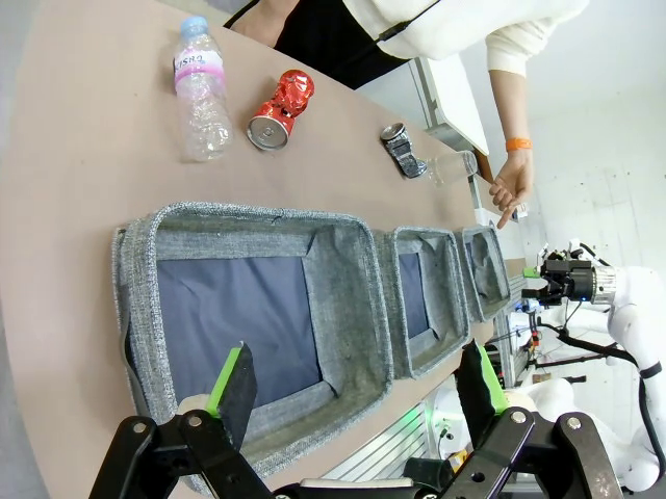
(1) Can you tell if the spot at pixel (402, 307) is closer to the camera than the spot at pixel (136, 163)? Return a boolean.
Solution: false
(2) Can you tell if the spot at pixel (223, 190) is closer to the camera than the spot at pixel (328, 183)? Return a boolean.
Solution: true
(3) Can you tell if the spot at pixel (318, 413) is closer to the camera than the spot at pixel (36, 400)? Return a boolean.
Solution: false
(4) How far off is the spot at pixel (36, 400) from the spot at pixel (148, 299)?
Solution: 136 mm
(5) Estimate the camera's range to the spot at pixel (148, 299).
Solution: 226 mm
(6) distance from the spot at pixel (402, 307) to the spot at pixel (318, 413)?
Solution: 176 mm
